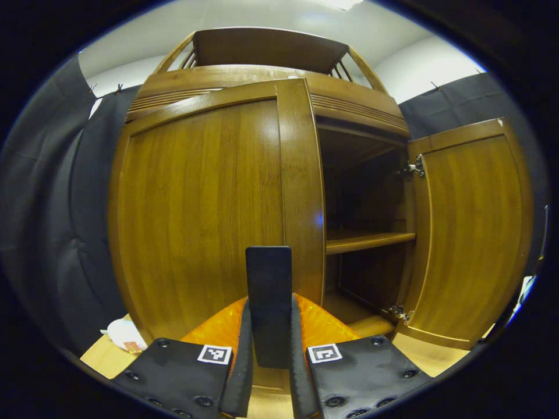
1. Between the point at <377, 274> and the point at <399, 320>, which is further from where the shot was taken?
The point at <377, 274>.
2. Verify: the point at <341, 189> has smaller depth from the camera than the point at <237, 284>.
Nope.
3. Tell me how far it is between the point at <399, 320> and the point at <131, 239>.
567 millimeters.
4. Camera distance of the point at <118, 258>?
179 millimeters.
